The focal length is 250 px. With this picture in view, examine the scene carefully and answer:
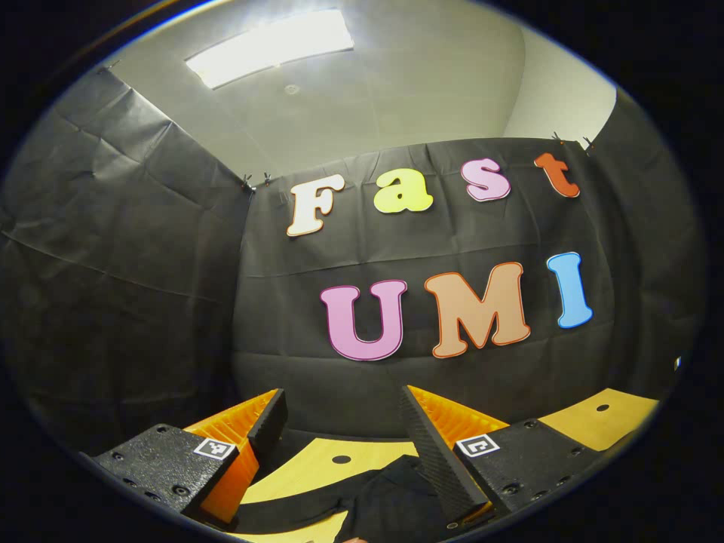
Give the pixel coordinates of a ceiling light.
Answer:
[271, 45]

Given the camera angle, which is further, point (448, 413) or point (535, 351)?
point (535, 351)

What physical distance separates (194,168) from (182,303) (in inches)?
23.51

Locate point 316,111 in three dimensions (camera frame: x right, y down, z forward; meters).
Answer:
(-0.244, -1.075, 1.098)

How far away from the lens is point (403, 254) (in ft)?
2.599

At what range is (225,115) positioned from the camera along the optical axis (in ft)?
3.189

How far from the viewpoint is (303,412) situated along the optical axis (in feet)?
2.277

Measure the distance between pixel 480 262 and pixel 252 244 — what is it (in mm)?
959

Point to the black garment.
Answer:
[388, 501]

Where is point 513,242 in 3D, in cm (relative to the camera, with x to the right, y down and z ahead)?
(51.3, -11.1, 68.8)

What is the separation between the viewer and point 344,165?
3.406 feet

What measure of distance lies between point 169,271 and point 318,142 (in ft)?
4.157

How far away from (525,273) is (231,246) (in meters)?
1.162

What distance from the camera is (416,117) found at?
1.181 m

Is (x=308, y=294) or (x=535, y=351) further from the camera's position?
(x=308, y=294)

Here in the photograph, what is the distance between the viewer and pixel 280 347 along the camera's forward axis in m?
0.805

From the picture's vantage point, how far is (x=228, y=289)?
887mm

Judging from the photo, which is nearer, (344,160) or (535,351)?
(535,351)

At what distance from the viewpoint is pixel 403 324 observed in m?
0.716
